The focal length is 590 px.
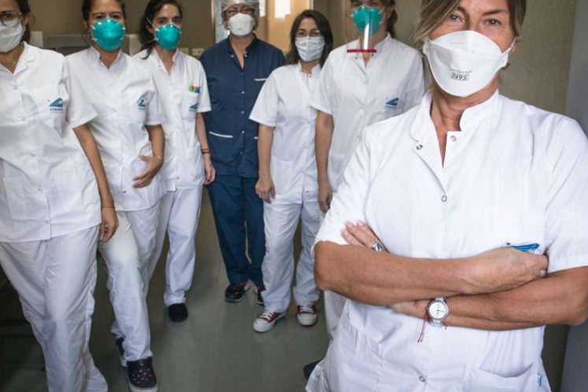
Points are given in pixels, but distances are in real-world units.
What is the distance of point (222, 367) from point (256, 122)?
1127 millimetres

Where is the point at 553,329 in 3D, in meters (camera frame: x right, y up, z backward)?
(0.56, -0.29, -1.31)

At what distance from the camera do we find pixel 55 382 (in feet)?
6.11

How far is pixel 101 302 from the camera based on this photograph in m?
2.95

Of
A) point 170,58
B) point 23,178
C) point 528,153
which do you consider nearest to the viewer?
point 528,153

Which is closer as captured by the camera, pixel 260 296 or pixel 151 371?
pixel 151 371

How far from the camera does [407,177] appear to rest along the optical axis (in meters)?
1.08

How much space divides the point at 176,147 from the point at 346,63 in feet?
2.91

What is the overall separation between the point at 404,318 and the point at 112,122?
5.14ft

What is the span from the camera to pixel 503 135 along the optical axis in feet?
3.44

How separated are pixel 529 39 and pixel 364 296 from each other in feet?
2.97

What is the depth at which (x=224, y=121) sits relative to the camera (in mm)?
2855

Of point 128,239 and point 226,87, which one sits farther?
point 226,87

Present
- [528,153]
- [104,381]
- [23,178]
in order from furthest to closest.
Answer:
[104,381], [23,178], [528,153]

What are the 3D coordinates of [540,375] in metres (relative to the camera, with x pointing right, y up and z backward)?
(0.42, -0.31, -1.04)

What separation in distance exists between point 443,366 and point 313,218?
1613 millimetres

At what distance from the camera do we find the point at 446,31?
43.2 inches

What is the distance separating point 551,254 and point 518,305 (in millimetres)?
98

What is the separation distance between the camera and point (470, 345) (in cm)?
102

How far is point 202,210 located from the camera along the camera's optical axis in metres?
4.65

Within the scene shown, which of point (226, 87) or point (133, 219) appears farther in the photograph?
point (226, 87)

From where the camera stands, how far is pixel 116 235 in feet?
6.93

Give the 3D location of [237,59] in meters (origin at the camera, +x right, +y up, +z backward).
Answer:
(-0.28, 0.66, -2.83)
